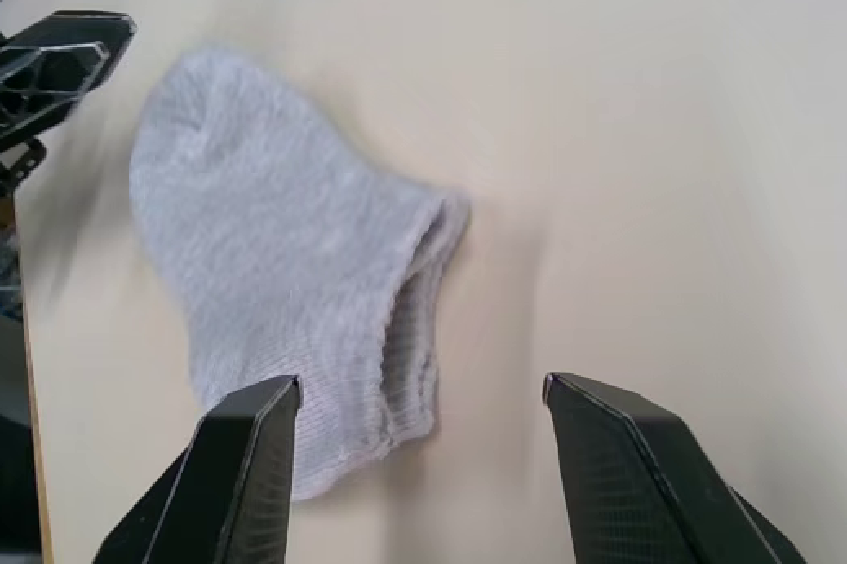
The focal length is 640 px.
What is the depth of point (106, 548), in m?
0.064
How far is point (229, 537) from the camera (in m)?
0.061
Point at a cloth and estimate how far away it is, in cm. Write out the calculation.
Location: (301, 256)
Edges: (202, 402), (358, 157)
Apparent size = sqrt((358 - 202)**2 + (402 - 157)**2) = 290 px
Physical size ~ 8.5 cm
Depth = focal length * physical size / apparent size = 640 * 8.5 / 290 = 18.8 cm
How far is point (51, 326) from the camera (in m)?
0.304
